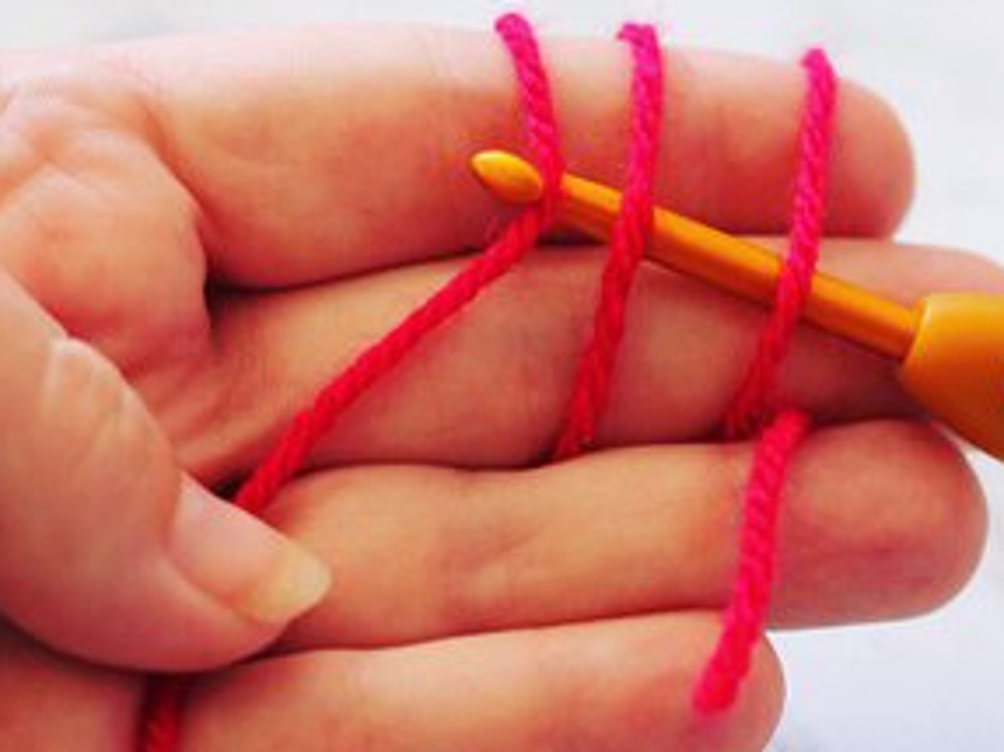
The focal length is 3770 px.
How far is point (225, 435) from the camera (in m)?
0.345
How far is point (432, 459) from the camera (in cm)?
34.9
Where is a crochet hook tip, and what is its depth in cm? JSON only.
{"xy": [708, 253], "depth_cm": 34.2}
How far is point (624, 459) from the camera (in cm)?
34.5
